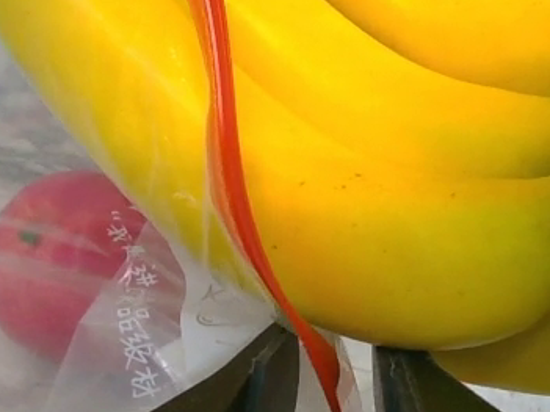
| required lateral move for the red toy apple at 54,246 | Left. |
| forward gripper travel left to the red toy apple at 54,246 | 9 centimeters. |
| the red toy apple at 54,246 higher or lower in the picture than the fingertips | Higher. |
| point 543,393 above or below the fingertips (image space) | Below. |
